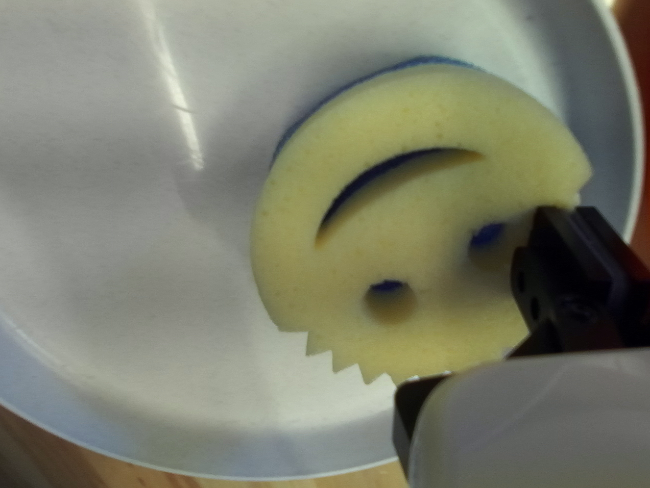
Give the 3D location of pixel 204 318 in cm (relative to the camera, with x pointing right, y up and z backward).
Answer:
(-5.0, -3.1, -22.0)

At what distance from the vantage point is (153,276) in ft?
0.679

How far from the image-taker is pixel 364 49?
16.2 centimetres

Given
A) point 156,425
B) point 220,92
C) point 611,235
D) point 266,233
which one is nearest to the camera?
point 611,235

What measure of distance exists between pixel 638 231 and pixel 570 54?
3.54 inches

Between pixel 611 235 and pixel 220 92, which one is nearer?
pixel 611 235

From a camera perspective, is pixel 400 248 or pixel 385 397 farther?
pixel 385 397

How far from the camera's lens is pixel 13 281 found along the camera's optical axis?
0.203 metres

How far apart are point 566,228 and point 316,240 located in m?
0.068

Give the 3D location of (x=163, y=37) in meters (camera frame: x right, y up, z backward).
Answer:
(-0.048, 0.061, -0.158)

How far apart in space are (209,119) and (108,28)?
0.124ft

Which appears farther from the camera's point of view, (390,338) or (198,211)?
(198,211)

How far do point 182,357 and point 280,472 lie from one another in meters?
0.076

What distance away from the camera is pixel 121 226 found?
0.194 m

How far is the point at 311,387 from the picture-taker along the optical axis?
24.6cm

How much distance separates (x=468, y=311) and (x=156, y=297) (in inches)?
4.85

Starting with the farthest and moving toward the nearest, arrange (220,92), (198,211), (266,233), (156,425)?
(156,425)
(198,211)
(220,92)
(266,233)

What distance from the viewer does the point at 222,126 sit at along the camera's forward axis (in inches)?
6.88

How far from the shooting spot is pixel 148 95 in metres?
0.168

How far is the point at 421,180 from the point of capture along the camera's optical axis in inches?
5.63

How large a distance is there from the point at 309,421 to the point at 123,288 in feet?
0.368

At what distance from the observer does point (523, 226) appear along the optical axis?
0.149 meters

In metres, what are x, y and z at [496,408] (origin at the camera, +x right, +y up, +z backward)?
(0.024, -0.023, -0.070)
